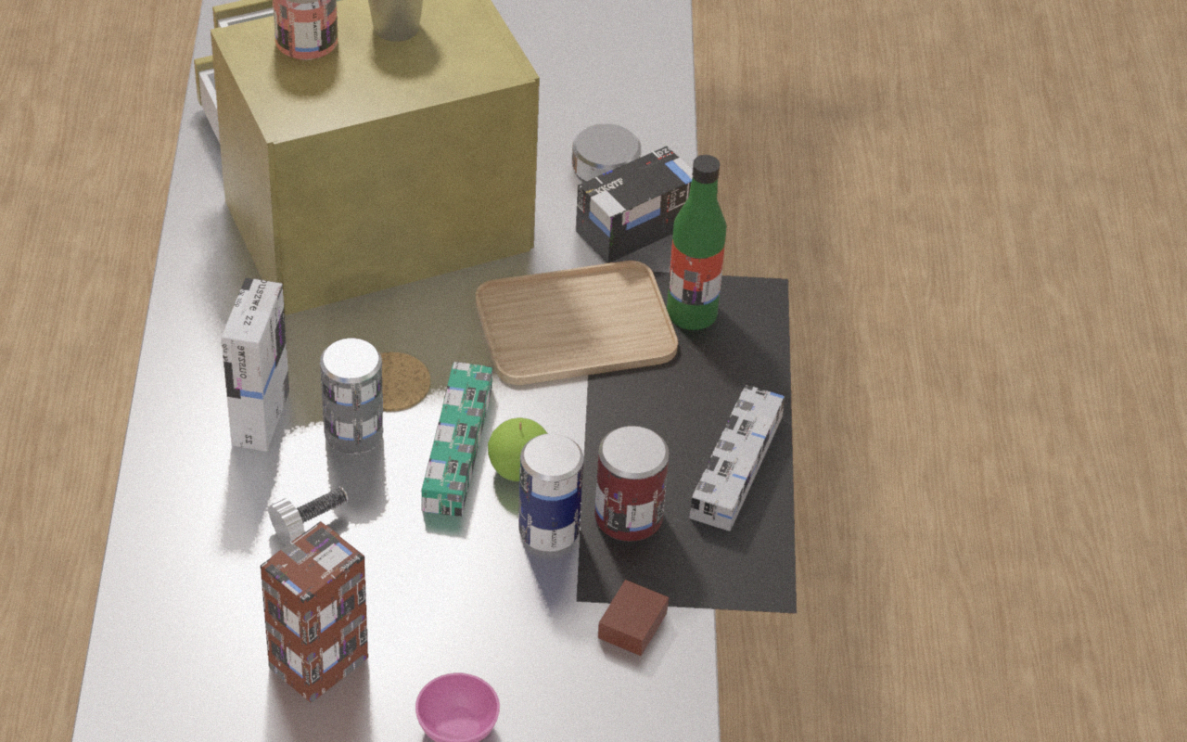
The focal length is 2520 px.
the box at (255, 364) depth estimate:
8.8 ft.
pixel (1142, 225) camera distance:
13.5 ft.
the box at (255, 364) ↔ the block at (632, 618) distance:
1.6 ft.
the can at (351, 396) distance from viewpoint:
8.9 ft.
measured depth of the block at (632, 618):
8.5 ft.
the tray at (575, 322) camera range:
9.6 ft.
